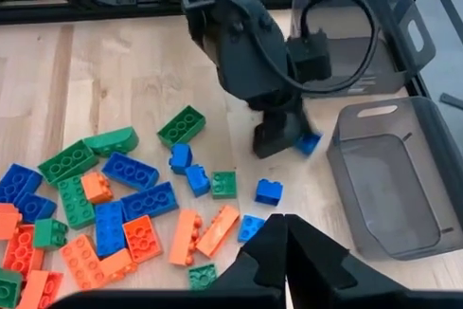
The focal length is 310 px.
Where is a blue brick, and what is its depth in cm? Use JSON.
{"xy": [22, 179], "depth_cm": 37.9}
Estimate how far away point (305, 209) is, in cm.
41.4
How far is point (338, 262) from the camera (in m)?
0.07
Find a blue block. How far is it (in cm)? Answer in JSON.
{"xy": [125, 170], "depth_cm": 39.3}
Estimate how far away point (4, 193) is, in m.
0.37
